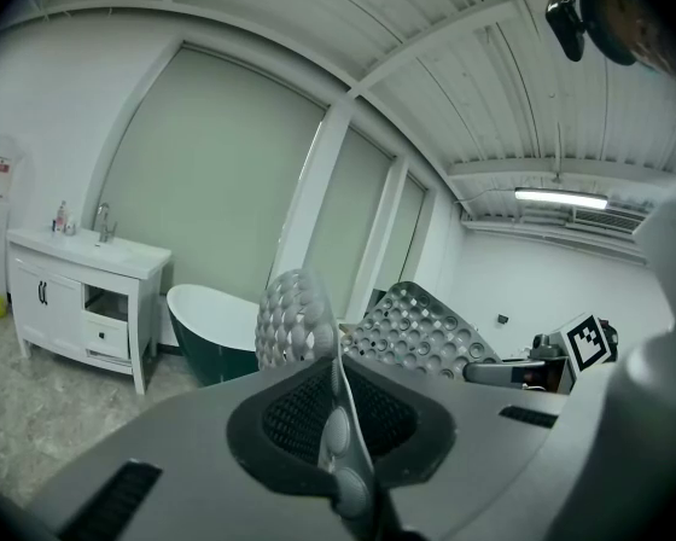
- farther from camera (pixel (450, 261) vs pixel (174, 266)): pixel (450, 261)
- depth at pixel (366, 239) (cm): 216
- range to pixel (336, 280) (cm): 206
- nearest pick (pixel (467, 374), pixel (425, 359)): pixel (467, 374)
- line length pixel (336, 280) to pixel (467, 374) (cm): 187
